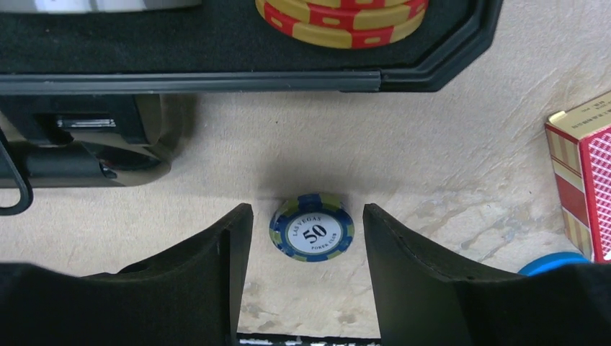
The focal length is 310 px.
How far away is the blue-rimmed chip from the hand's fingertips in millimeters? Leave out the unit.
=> 10
